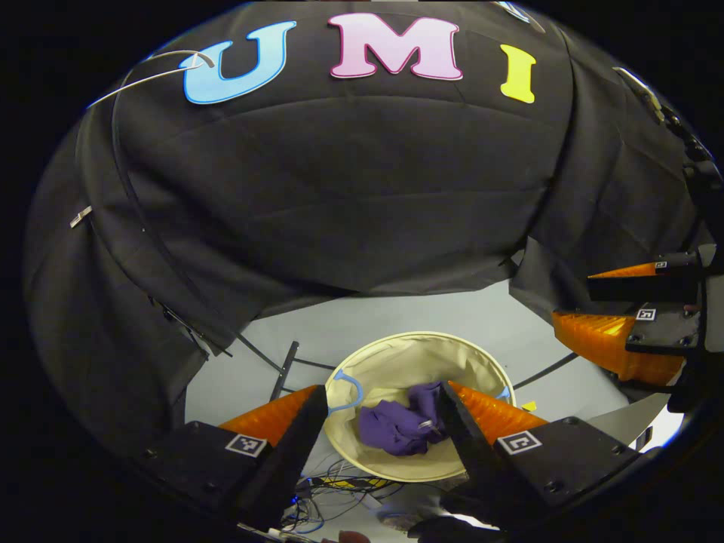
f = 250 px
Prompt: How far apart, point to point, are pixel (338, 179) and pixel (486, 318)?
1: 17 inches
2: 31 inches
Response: 2

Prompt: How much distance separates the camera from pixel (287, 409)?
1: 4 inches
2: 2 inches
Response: 1

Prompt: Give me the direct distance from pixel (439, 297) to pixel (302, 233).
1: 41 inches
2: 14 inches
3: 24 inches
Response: 3

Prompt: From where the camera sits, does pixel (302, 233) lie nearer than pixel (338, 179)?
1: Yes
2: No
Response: 2

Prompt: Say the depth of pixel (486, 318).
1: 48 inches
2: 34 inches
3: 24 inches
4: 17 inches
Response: 2

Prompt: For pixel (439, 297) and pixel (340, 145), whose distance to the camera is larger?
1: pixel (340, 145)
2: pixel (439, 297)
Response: 2

